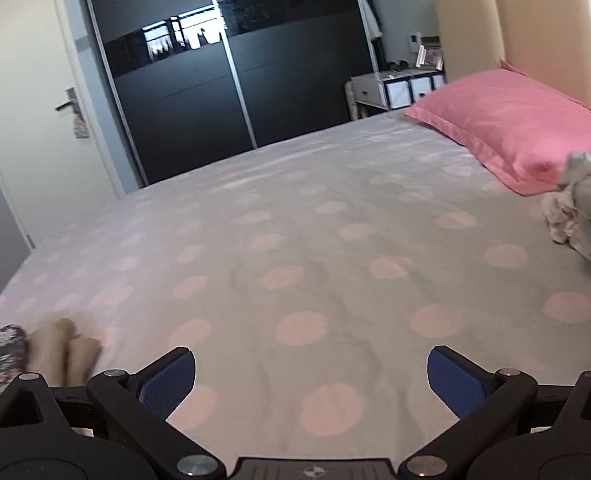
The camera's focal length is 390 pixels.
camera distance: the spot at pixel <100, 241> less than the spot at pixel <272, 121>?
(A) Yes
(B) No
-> (A) Yes
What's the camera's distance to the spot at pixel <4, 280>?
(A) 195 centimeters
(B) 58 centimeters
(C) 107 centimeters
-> (A) 195 centimeters
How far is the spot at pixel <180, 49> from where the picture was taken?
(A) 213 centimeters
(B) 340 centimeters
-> (A) 213 centimeters
